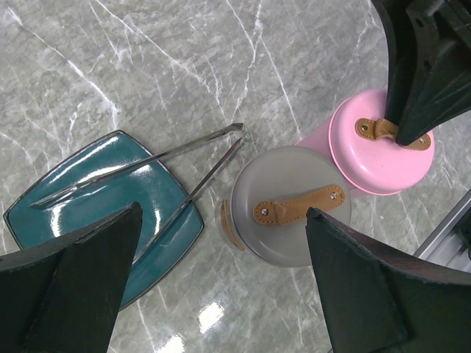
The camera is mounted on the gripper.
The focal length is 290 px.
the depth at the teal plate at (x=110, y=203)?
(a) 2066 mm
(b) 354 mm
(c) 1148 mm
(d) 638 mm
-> b
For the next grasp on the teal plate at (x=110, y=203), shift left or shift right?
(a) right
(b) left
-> b
